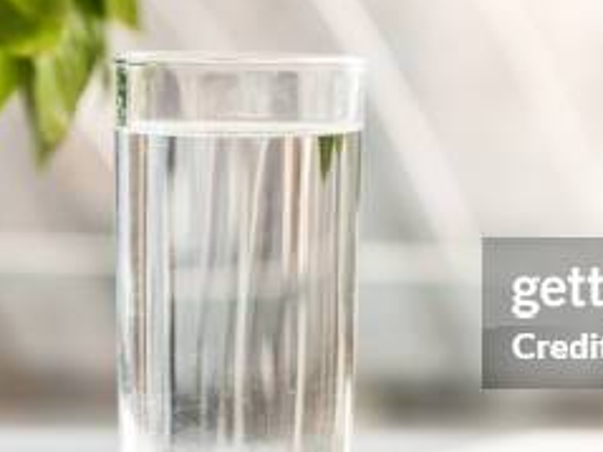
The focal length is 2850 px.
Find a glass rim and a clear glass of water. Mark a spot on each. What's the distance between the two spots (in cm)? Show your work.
Glass rim: pixel (238, 61), depth ~ 72.2 cm
Clear glass of water: pixel (235, 332), depth ~ 71.9 cm
Difference across the image ~ 6.8 cm
Depth difference = 72.2 - 71.9 = 0.3 cm
Straight-line distance = sqrt(difference across the image**2 + depth difference**2) = sqrt(6.8**2 + 0.3**2) = 6.8 cm
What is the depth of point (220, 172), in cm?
71.9
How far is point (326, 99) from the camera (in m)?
0.730
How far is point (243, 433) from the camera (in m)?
0.721
